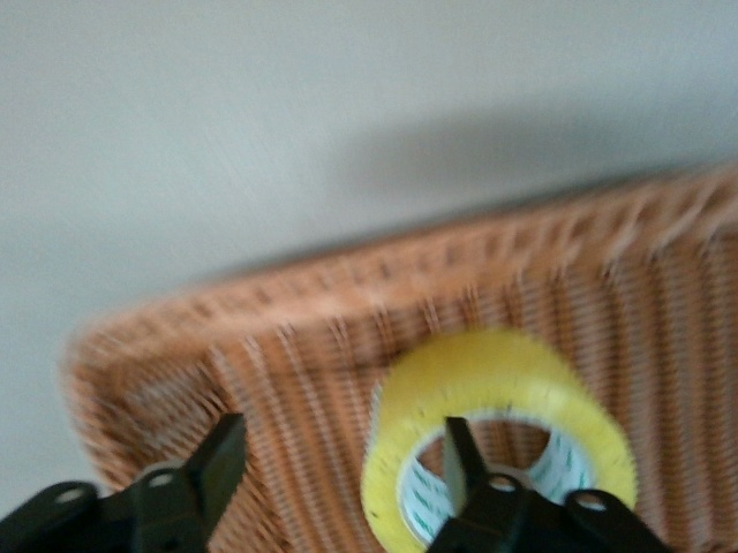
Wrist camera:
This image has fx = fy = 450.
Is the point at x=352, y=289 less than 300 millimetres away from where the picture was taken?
Yes
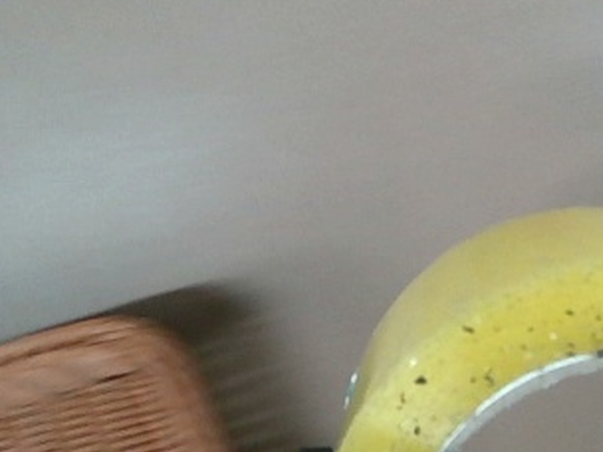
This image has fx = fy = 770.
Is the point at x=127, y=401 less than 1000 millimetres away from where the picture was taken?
Yes
